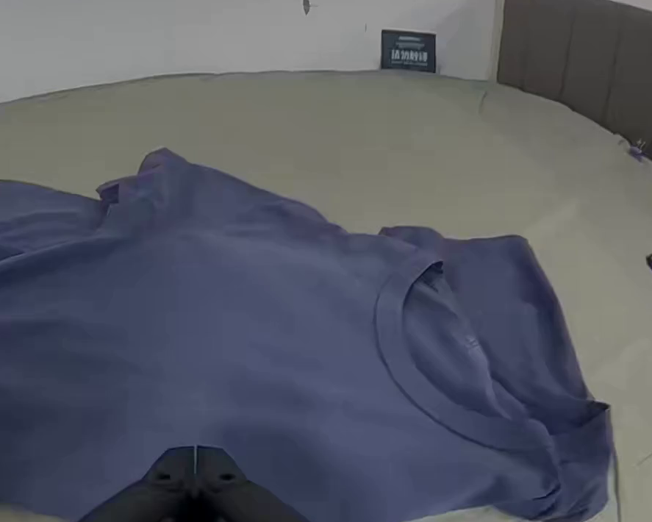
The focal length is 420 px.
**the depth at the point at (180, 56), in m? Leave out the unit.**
1.026

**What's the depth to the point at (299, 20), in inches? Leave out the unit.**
41.4

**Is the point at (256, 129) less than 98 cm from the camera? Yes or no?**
yes

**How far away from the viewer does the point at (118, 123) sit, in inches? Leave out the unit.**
25.5

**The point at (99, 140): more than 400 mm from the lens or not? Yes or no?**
yes

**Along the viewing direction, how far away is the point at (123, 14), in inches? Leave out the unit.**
36.1

